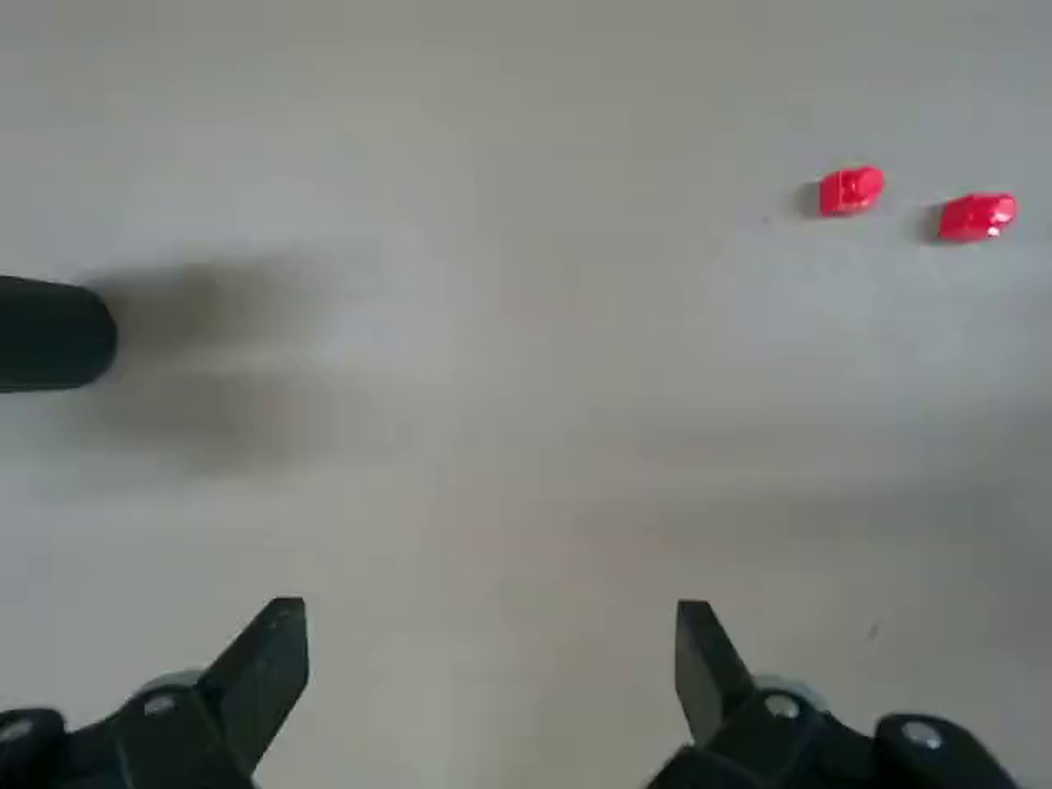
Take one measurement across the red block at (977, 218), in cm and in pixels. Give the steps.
Actual size: about 3.9 cm
Edges: (977, 193), (977, 239)
Apparent size = 239 - 193 = 46 px
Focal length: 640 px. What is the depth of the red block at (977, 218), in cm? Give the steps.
Distance = focal length * actual size / apparent size = 640 * 3.9 / 46 = 54.3 cm
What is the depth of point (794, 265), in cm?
58.3
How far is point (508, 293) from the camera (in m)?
0.586
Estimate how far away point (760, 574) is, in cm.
60.0
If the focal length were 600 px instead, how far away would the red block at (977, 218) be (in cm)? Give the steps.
Distance = focal length * actual size / apparent size = 600 * 3.9 / 46 = 50.9 cm
